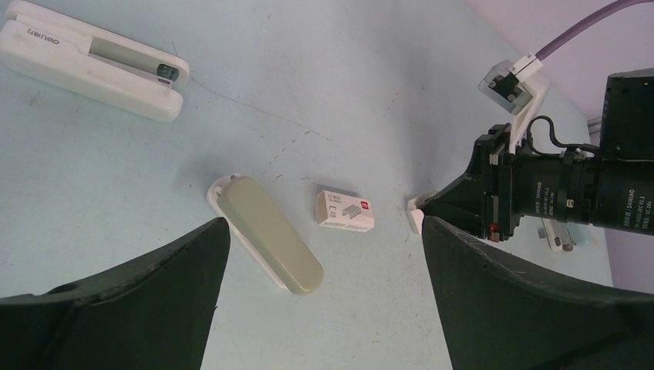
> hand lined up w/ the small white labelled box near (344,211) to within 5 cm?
nope
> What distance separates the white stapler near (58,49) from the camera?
20.4 cm
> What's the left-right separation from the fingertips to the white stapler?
left 16.6 cm
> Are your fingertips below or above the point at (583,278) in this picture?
above
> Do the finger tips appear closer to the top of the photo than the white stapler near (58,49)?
nope
